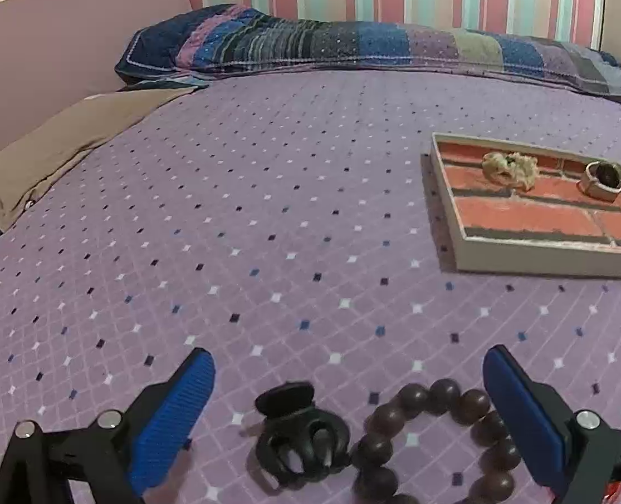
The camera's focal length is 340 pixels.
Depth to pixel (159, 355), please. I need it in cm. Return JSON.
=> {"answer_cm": 22.7}
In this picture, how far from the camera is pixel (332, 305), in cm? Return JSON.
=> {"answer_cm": 25.4}
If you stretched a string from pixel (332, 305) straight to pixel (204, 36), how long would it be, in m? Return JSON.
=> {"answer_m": 1.308}
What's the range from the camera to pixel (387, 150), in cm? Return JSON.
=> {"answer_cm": 47.2}
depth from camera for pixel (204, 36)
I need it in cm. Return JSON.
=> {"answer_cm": 111.3}
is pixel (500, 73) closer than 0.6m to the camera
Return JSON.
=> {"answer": false}
